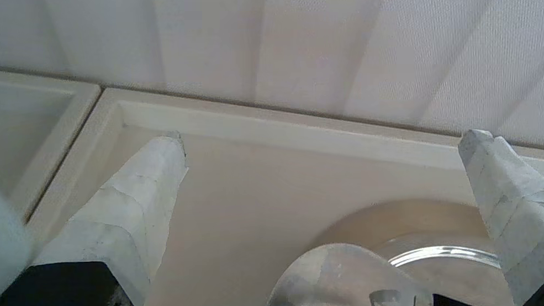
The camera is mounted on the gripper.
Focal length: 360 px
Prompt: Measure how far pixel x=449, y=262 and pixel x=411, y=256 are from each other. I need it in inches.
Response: 1.2 in.

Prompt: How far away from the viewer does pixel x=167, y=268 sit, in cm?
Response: 24.4 cm.

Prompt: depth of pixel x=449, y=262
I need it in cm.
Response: 26.0 cm.

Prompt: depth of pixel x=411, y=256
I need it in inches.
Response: 10.2 in.

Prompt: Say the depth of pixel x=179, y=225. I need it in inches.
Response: 10.5 in.

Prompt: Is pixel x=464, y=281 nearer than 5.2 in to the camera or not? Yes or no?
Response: No.

